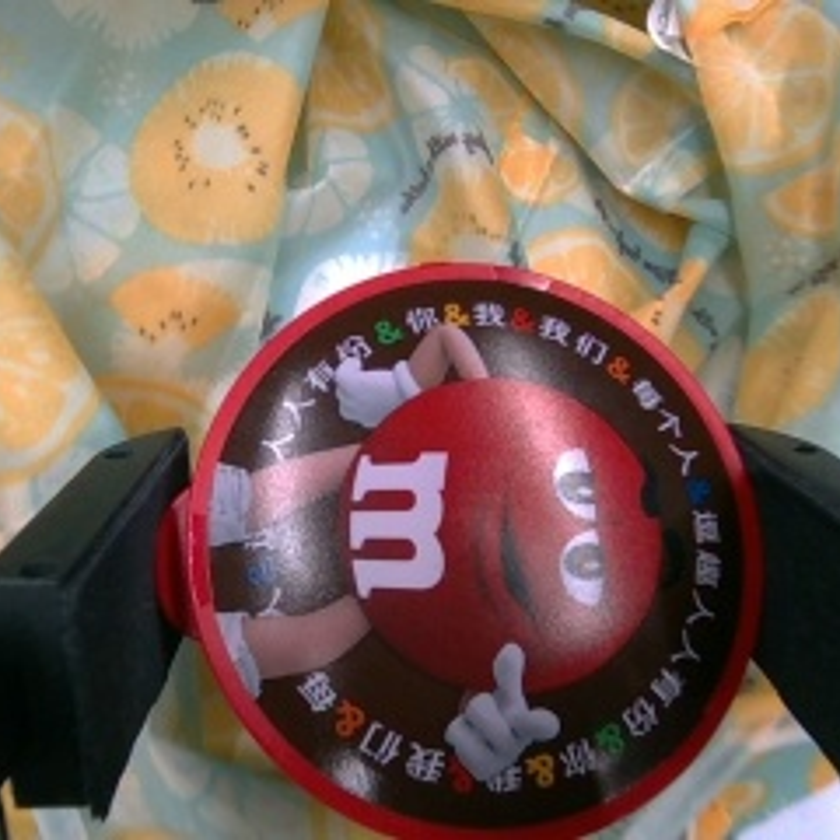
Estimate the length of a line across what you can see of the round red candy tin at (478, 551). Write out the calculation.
Real span ≈ 6.4 cm
Opposite edges: (187, 551), (757, 551)
Span in the image = 757 − 187 = 570 px
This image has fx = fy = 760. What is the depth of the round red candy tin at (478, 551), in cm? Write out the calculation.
Distance = focal length × real span ÷ span in the image = 760 × 6.4 ÷ 570 = 8.5 cm
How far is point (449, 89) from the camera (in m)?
0.19
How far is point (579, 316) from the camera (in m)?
0.09
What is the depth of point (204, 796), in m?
0.14
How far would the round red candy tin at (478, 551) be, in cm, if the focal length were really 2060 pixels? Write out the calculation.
Distance = focal length × real span ÷ span in the image = 2060 × 6.4 ÷ 570 = 23.1 cm
